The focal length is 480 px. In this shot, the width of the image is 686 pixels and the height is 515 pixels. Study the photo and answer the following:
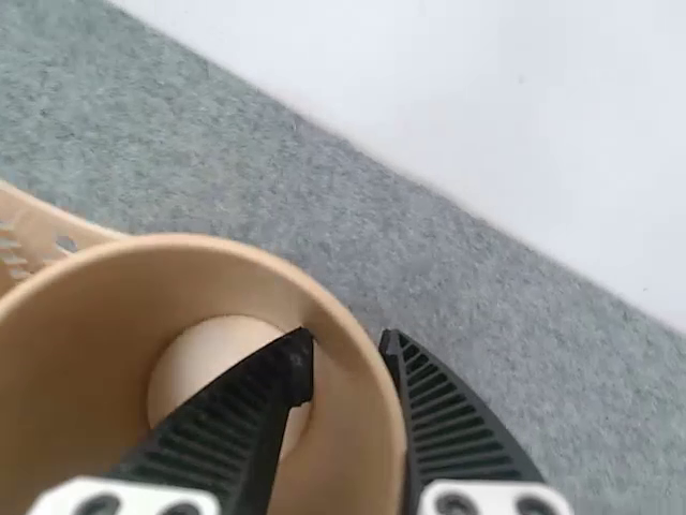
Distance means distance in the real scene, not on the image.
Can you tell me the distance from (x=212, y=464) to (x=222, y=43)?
0.358m

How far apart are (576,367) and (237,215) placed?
1.011 feet

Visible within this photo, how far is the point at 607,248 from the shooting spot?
42.0cm

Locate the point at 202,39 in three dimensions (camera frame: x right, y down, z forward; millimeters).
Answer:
(-116, -168, 373)

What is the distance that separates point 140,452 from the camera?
83mm

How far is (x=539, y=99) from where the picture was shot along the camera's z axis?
32.3 cm

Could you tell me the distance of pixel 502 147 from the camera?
0.365 meters

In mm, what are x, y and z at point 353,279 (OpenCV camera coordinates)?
(0, 16, 362)

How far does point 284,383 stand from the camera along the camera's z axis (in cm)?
11.1

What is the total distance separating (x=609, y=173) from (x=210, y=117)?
297 millimetres

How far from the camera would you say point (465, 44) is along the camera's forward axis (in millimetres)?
308

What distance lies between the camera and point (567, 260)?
0.448 meters

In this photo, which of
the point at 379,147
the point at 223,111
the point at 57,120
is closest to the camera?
the point at 57,120

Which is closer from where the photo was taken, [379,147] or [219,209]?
[219,209]

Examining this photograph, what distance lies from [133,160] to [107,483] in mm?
297

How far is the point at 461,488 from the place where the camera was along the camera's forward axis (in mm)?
77

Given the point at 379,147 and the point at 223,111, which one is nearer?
the point at 223,111

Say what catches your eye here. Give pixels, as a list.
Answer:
- paper cup (118,290)
